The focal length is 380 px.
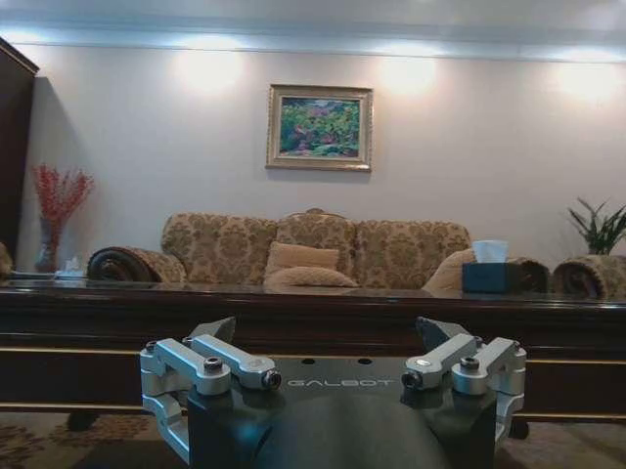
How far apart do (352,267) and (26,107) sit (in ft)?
8.960

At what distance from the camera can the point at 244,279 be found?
242.7 cm

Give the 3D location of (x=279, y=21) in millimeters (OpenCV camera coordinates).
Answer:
(-232, -1716, 3024)

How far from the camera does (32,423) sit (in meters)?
1.359

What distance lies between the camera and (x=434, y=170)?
116.31 inches

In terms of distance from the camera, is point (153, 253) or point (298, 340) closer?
point (298, 340)

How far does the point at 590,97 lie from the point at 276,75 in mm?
2527

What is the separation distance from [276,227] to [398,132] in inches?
48.80

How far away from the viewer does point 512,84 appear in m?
3.051

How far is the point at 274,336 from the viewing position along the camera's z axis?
0.654 metres

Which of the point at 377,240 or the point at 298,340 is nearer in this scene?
the point at 298,340

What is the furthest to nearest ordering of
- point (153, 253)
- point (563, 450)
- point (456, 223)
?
point (456, 223)
point (153, 253)
point (563, 450)

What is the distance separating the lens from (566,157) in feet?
9.776

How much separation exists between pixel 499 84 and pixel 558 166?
0.799 meters

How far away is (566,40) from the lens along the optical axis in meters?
3.073

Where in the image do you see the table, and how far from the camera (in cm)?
(313, 318), 64.9 cm

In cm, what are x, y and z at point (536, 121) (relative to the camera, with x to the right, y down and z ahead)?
(180.9, -91.5, 301.4)

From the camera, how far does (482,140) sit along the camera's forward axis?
2989 millimetres
